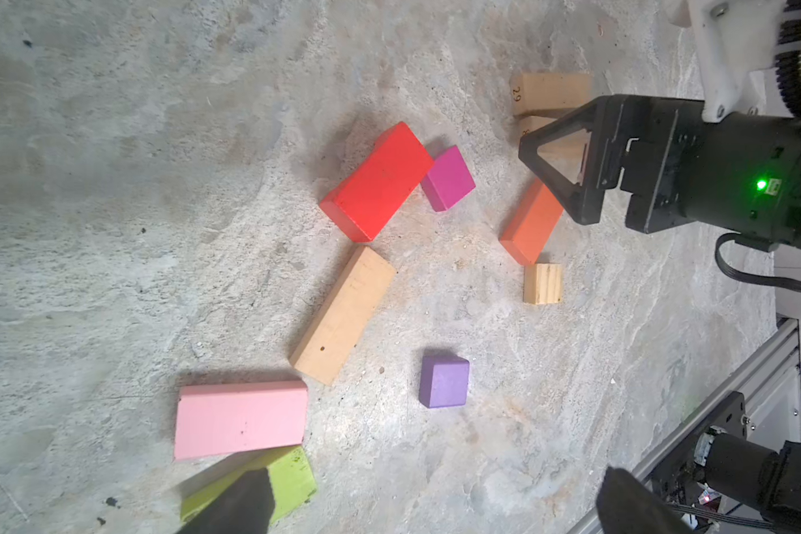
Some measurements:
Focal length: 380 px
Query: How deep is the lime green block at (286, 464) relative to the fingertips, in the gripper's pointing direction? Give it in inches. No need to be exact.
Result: 3 inches.
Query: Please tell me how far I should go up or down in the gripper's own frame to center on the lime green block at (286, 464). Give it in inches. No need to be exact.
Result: It's 4 inches down in the gripper's frame.
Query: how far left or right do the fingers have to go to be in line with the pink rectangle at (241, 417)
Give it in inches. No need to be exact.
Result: Should be 4 inches to the left.
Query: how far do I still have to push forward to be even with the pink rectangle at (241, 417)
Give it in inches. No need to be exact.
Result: Still 3 inches.
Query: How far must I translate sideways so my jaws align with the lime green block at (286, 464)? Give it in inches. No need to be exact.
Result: 3 inches to the left, approximately.
